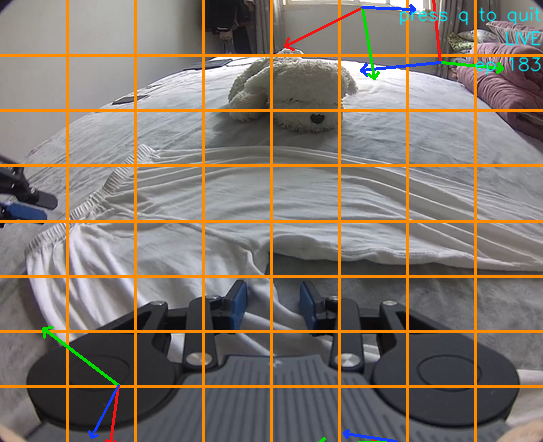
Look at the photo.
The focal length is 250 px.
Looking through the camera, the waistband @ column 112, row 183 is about 27.2 centimeters away.
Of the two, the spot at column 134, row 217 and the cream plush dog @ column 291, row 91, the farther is the cream plush dog @ column 291, row 91.
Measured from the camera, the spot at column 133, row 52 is 132.0 centimeters away.
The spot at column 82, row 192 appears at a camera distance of 28.8 centimeters.
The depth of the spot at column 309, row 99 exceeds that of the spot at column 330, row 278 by 16.3 centimeters.
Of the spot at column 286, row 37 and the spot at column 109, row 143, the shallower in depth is the spot at column 109, row 143.
